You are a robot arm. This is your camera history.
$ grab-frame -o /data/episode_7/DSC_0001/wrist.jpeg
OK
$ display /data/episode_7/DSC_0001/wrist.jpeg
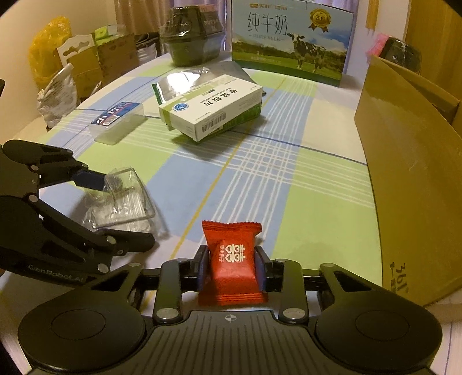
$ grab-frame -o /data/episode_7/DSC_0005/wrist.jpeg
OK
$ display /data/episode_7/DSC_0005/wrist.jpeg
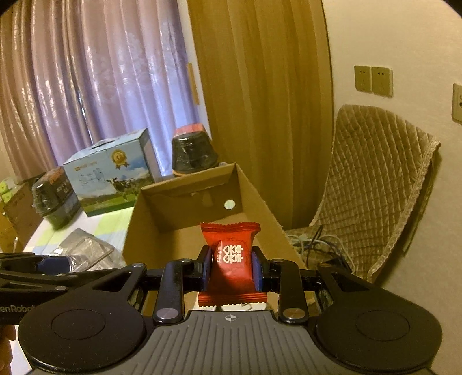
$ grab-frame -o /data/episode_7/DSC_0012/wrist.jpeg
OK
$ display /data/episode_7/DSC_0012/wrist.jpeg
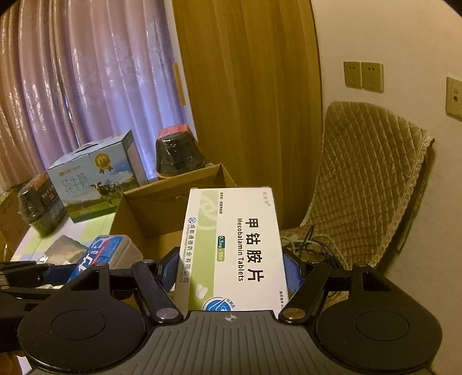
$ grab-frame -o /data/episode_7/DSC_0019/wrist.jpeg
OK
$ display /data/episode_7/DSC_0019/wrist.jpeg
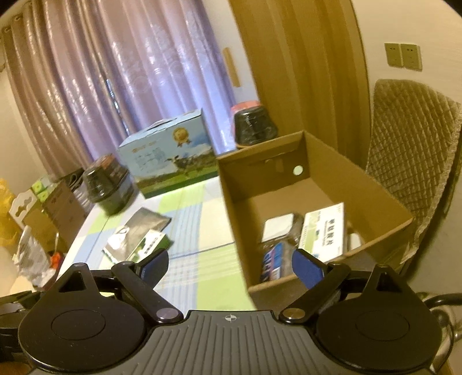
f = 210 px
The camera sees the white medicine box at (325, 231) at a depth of 11.8in.
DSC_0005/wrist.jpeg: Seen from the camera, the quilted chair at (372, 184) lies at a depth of 21.8in.
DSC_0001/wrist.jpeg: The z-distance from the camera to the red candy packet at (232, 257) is 5.1in.
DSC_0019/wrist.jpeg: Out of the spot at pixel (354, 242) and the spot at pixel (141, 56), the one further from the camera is the spot at pixel (141, 56).
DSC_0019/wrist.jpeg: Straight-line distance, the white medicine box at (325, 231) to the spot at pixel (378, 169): 25.6in.
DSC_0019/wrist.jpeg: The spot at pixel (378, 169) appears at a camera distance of 28.6in.
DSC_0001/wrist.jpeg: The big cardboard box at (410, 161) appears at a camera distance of 5.3in.
